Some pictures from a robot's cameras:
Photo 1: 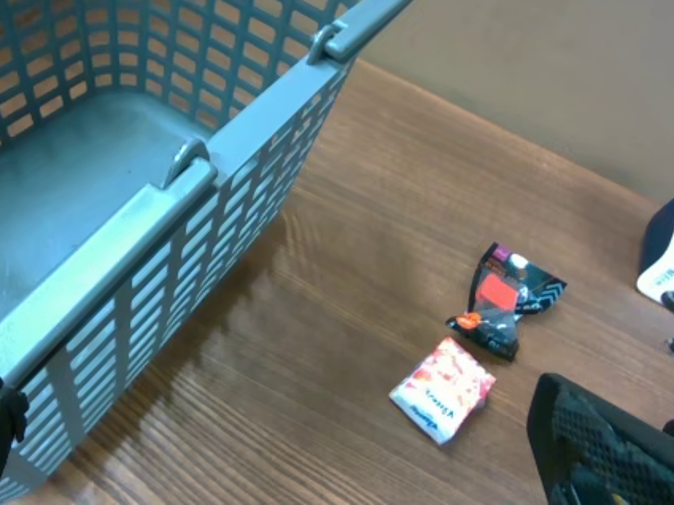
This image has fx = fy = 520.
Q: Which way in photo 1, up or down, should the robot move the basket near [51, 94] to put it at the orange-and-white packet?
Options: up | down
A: down
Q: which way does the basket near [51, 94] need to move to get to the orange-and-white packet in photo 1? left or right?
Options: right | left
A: right
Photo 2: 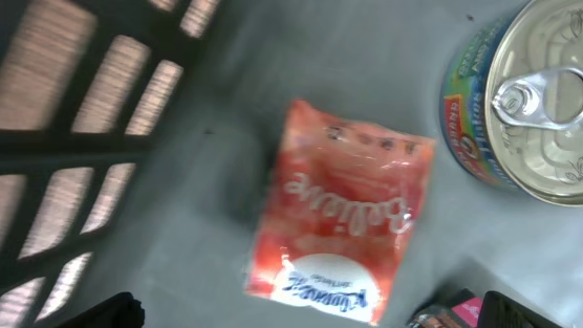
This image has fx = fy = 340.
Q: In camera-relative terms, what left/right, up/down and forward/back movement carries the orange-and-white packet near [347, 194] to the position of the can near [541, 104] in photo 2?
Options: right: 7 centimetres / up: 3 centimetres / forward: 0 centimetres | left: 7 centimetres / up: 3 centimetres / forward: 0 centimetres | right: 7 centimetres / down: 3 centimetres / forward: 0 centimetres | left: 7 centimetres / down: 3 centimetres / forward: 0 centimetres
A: right: 7 centimetres / up: 3 centimetres / forward: 0 centimetres
